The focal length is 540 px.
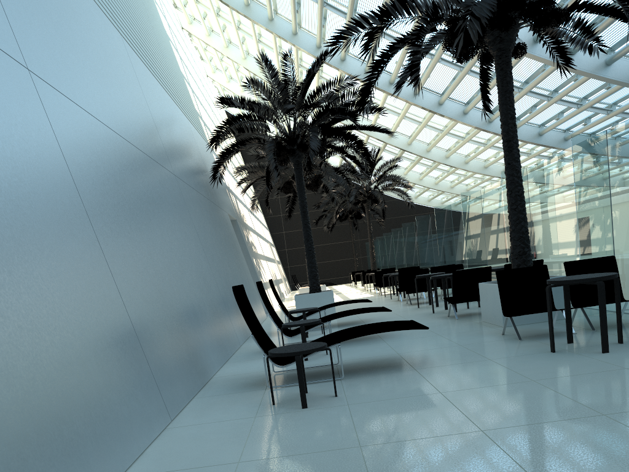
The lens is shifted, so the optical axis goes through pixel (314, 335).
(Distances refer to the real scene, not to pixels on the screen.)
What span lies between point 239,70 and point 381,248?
39.3 feet

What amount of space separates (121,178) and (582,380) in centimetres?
524

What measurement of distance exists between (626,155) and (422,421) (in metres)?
5.72

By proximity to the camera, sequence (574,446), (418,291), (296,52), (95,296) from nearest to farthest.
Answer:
(574,446) < (95,296) < (418,291) < (296,52)

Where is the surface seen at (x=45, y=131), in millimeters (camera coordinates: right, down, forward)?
(-2235, -1691, 4444)

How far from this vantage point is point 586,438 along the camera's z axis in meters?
3.20

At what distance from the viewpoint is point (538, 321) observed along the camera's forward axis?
801 centimetres

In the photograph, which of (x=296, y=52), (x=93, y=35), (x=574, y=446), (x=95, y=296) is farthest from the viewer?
(x=296, y=52)

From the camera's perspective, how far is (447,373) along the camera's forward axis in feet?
17.8

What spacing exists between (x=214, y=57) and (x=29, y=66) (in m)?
26.3

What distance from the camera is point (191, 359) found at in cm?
632

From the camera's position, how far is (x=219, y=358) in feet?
25.7

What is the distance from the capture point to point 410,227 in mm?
21813

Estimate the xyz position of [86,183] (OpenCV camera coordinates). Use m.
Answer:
(-2.12, -1.41, 4.96)

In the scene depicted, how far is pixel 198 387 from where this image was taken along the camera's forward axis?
6186mm

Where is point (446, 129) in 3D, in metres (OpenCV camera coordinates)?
(5.36, -8.36, 21.77)

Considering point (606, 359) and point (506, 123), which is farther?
point (506, 123)

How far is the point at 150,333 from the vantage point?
524 cm

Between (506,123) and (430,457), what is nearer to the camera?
(430,457)

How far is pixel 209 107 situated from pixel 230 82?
8.37m

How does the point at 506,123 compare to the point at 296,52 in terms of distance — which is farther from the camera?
the point at 296,52

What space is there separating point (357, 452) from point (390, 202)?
36415 millimetres

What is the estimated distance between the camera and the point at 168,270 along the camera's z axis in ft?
22.2
